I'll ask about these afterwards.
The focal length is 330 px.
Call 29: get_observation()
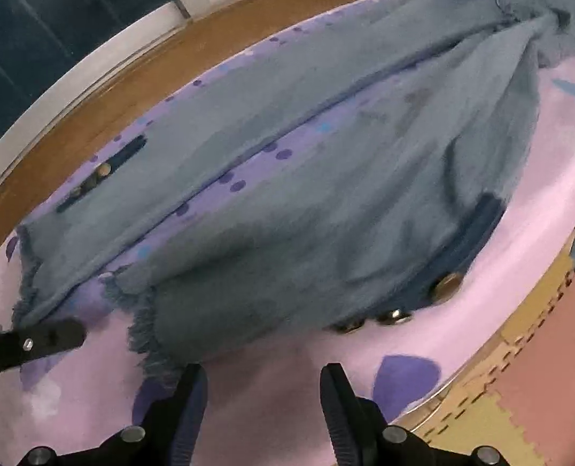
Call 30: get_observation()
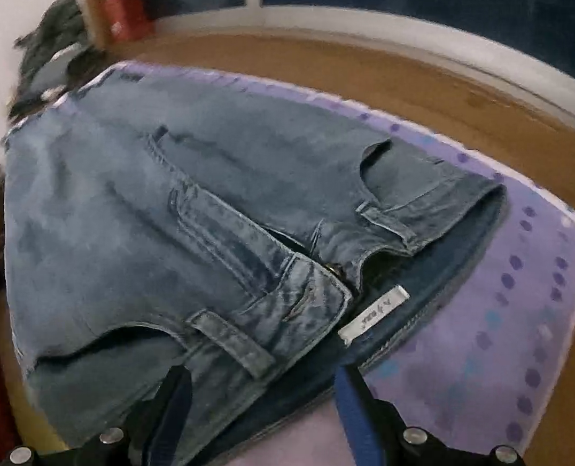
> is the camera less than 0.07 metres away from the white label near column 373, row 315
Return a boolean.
false
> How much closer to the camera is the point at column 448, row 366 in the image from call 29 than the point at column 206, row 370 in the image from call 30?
0.03 metres
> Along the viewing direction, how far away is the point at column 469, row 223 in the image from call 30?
0.23 metres
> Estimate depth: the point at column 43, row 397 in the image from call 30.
0.14 metres
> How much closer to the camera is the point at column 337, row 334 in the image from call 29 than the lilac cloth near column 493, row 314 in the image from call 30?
0.03 metres
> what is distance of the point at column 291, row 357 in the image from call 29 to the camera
0.15 metres
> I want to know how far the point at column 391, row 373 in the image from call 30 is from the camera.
0.16 metres
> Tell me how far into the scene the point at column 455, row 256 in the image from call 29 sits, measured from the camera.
0.14 metres
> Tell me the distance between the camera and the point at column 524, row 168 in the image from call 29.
0.17 metres
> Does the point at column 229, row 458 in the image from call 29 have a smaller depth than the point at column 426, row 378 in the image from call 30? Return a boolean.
true
